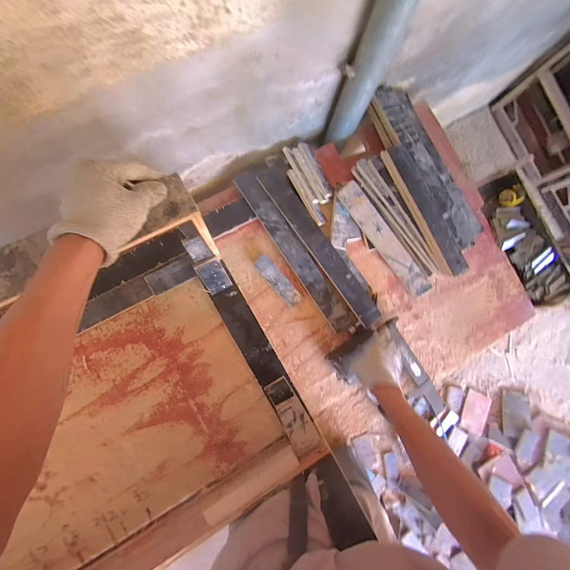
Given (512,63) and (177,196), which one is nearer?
(177,196)

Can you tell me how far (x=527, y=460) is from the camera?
5.217 feet

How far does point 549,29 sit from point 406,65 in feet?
2.277

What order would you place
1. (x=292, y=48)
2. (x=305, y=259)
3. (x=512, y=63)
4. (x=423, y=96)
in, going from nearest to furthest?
(x=292, y=48) → (x=305, y=259) → (x=423, y=96) → (x=512, y=63)

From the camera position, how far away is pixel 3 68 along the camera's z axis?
30.6cm

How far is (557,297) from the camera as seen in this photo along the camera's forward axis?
81.6cm

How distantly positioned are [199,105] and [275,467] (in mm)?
751

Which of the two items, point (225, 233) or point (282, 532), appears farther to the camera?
point (225, 233)

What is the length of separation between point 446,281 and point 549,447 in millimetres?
1641

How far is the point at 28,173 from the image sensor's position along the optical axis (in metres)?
0.447

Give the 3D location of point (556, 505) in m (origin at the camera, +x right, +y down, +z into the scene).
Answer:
(1.591, 1.291, 1.537)

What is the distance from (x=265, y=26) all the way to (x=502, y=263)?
0.904 meters

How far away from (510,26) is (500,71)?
410mm

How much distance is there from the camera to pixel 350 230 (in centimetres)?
76.0

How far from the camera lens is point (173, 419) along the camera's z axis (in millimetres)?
695

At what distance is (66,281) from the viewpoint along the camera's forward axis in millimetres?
250

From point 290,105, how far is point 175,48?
1.029 feet

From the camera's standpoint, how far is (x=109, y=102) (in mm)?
405

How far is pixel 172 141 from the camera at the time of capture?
54.6cm

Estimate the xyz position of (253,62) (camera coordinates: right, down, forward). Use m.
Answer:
(-0.056, -0.400, 0.472)

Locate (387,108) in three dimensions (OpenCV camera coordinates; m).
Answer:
(0.287, -0.494, 0.736)

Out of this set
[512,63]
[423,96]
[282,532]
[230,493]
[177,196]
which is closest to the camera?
[177,196]

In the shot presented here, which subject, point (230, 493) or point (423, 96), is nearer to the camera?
point (230, 493)
